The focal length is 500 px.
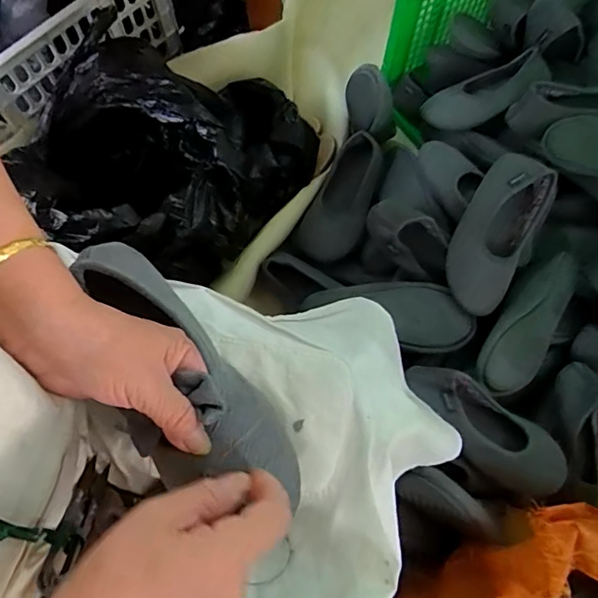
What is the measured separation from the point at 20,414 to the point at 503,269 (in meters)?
0.612

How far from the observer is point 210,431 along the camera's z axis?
316 mm

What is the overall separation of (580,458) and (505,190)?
384mm

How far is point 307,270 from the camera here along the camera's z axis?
79.8 centimetres

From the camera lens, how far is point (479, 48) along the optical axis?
2.894ft

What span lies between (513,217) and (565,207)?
18.0 centimetres

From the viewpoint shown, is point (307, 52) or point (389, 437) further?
point (307, 52)

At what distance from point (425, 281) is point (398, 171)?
0.664ft

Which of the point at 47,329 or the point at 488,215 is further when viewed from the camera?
the point at 488,215

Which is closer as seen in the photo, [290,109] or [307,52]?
[290,109]

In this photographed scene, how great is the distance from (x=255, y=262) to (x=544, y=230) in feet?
1.566

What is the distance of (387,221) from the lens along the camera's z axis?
0.709 meters

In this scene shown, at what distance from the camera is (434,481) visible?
1.851ft

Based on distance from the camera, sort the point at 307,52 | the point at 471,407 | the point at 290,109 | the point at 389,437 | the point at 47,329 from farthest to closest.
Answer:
1. the point at 307,52
2. the point at 290,109
3. the point at 471,407
4. the point at 389,437
5. the point at 47,329

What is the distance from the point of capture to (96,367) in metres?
0.276

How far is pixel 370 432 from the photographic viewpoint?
370mm

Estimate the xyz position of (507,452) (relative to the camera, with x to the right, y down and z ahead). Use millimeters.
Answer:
(260, 191, 619)

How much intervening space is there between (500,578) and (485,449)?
141 millimetres

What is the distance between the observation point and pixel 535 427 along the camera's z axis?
669 millimetres

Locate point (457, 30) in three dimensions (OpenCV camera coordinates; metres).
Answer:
(0.279, -0.474, 0.876)

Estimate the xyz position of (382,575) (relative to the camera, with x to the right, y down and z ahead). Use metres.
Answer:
(0.064, 0.214, 0.385)

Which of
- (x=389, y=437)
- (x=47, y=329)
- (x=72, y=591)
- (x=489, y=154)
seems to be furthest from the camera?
(x=489, y=154)

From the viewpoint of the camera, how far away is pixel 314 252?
78.9cm
